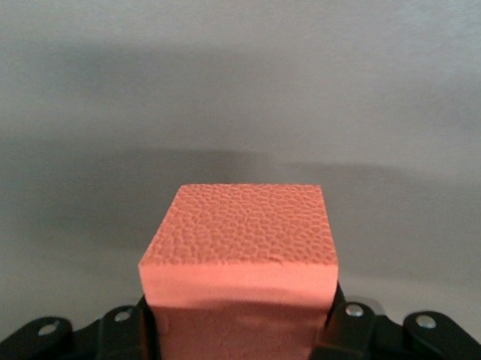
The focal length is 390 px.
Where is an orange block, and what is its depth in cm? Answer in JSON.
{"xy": [239, 263], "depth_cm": 11.6}
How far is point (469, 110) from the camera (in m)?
0.229
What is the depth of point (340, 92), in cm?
23.3
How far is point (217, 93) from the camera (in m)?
0.240
